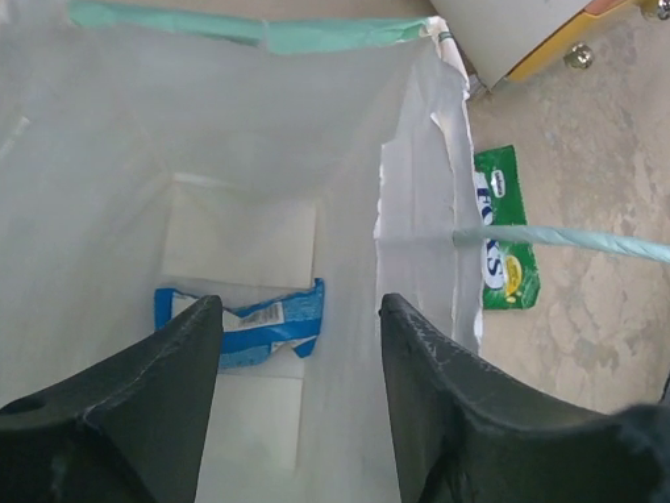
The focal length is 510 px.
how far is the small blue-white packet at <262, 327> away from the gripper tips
Around 0.205 metres to the small blue-white packet at <262, 327>.

